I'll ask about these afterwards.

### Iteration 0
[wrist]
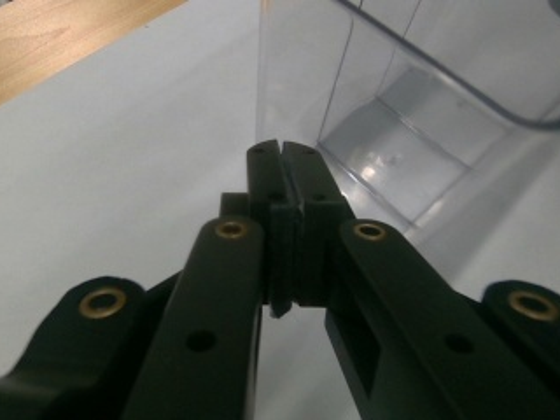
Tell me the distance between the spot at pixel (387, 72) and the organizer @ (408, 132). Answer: 1.5 inches.
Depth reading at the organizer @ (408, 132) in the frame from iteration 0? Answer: 7.1 inches.

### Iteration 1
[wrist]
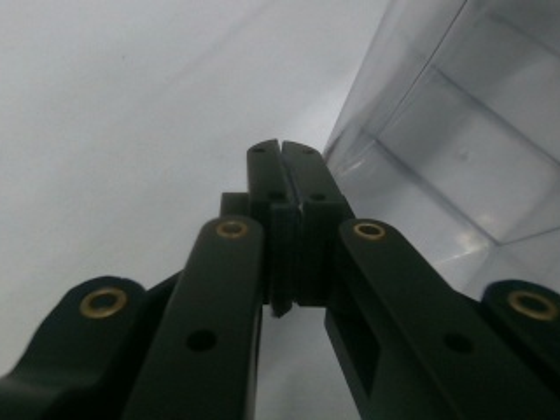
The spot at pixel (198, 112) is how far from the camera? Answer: 5.3 inches.
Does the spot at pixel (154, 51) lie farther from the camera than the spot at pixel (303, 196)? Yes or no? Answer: Yes.
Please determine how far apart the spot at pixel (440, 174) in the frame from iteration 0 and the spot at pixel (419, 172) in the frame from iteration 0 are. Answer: 0.4 inches.
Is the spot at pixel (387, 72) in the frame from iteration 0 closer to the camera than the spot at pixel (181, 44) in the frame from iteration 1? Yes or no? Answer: No.

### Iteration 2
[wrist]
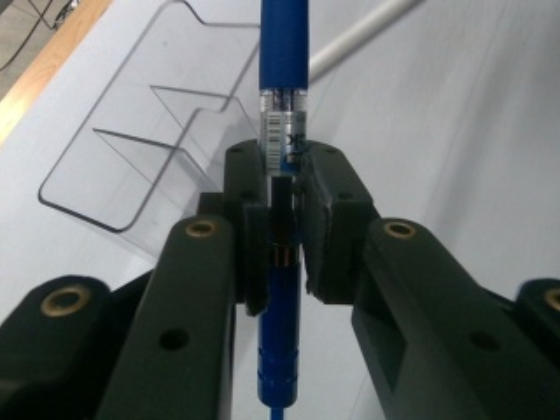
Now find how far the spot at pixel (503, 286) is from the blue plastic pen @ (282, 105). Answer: 6.3 inches.
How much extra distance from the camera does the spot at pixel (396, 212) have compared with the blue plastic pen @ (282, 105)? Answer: 5.1 inches.

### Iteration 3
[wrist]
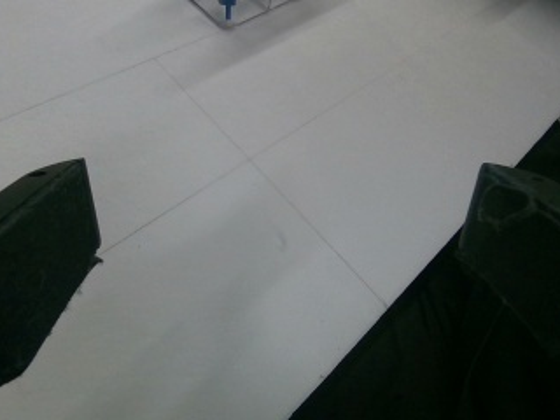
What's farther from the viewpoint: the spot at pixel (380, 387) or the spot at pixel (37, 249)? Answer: The spot at pixel (380, 387).
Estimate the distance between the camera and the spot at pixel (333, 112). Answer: 9.9 inches.
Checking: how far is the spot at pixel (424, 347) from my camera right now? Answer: 10.4 inches.
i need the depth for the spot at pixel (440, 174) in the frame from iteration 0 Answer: 6.8 inches.
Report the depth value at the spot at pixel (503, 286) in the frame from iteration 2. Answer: 7.6 inches.

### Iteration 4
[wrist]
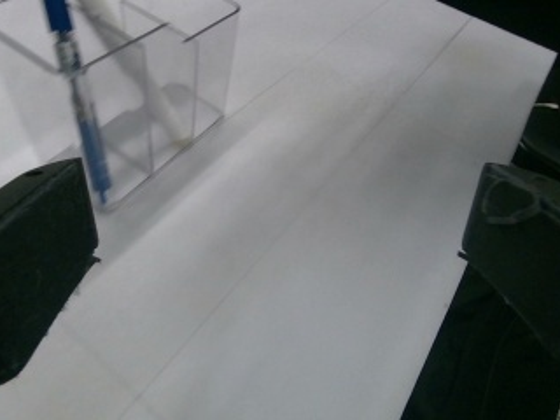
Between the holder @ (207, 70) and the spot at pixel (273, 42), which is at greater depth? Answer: The spot at pixel (273, 42).

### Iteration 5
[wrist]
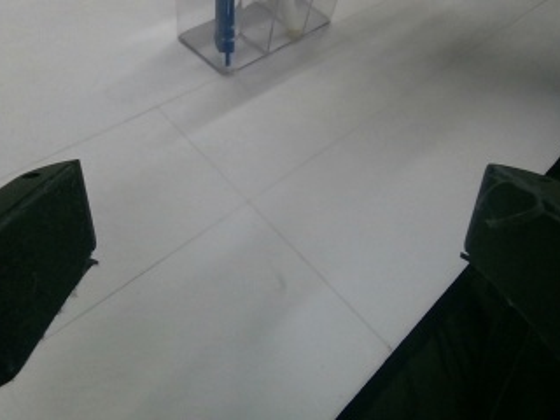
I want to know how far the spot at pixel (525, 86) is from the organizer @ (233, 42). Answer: 9.9 inches.
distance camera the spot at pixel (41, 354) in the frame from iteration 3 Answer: 5.7 inches.
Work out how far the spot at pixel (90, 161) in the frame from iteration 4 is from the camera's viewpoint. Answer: 7.5 inches.
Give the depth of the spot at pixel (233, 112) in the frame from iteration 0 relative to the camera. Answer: 7.0 inches.
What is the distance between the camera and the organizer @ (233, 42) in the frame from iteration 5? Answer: 10.2 inches.
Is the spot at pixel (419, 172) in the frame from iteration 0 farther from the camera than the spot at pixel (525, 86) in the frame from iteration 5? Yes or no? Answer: No.
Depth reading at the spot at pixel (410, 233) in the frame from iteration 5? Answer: 9.0 inches.
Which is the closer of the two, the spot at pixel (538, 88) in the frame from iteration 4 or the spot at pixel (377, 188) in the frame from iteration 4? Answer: The spot at pixel (377, 188) in the frame from iteration 4.
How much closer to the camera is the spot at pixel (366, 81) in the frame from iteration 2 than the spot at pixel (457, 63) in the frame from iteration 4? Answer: 5.7 inches.
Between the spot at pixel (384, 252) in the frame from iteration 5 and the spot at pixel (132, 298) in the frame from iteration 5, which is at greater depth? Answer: The spot at pixel (384, 252) in the frame from iteration 5.
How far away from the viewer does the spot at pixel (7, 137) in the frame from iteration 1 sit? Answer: 5.0 inches.
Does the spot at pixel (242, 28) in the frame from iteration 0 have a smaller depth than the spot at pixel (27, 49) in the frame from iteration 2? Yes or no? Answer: Yes.
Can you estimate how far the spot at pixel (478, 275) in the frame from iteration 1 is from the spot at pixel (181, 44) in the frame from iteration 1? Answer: 5.6 inches.
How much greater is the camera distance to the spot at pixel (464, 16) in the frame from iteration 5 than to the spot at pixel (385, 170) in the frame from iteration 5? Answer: 5.0 inches.
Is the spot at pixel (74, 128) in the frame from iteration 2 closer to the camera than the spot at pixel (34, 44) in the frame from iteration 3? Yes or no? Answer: No.
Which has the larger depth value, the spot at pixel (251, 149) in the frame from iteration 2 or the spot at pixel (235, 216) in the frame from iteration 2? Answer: The spot at pixel (251, 149) in the frame from iteration 2.
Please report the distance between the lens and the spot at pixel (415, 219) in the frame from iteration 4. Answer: 11.0 inches.
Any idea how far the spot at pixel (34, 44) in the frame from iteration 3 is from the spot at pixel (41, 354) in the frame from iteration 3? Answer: 7.0 inches.
